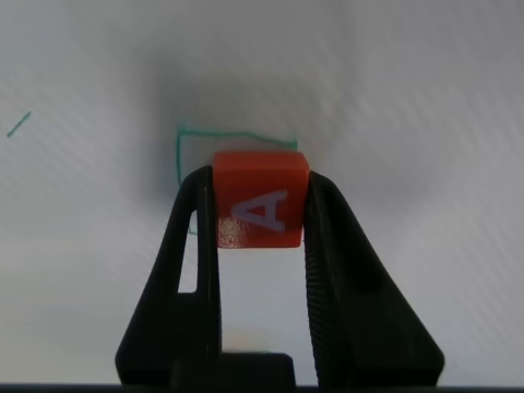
What's the distance to the green hand-drawn rectangle from the camera position? Answer: About 11.8 centimeters.
Can the hand, opened 6 centimeters, get around the block? True or false? Answer: True.
